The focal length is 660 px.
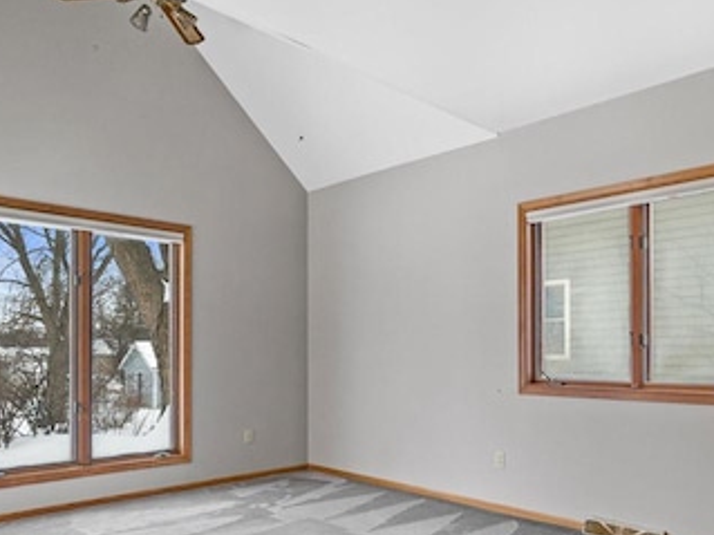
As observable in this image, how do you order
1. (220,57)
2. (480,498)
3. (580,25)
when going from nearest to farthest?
(580,25)
(480,498)
(220,57)

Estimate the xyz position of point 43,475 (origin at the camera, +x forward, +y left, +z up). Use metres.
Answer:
(4.41, 2.15, -1.44)

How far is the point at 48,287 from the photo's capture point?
4741 mm

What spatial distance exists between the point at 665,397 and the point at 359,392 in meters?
2.59

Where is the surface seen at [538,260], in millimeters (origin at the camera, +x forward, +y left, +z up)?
(4539, -1236, 28)

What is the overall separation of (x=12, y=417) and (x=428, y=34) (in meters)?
3.63

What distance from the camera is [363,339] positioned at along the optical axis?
5609mm

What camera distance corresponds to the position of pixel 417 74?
3.78 m

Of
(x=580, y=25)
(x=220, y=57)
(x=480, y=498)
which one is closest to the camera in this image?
(x=580, y=25)

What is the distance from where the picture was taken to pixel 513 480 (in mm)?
4388

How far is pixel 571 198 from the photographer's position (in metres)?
4.27

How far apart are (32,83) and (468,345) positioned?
3.52m

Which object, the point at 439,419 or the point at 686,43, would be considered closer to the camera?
the point at 686,43

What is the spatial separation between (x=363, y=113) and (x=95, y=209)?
6.92 feet

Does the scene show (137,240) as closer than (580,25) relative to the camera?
No

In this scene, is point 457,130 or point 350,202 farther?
point 350,202

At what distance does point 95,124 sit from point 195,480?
111 inches

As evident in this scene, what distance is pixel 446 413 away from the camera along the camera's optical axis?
4.89 m

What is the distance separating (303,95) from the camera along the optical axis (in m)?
5.37

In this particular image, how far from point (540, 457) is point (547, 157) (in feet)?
6.48

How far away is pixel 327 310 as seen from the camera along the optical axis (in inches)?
236

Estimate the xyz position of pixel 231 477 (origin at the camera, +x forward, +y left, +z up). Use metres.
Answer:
(5.39, 1.05, -1.78)

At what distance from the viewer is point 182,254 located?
5.37m
